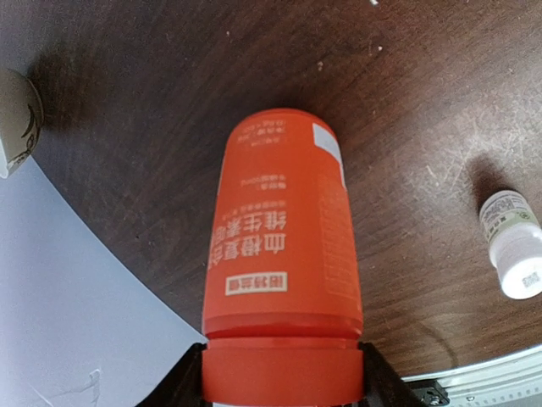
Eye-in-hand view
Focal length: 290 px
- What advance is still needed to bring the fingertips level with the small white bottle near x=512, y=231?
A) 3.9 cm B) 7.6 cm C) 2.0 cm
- C)
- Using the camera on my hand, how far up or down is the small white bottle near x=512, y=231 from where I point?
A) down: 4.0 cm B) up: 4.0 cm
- B)
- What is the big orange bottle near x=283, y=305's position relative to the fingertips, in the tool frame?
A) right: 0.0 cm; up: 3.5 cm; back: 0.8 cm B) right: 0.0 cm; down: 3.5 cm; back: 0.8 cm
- A)
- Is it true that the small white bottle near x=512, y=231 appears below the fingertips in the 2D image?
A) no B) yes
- A)
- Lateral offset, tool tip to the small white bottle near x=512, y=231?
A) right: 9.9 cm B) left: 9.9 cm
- A)
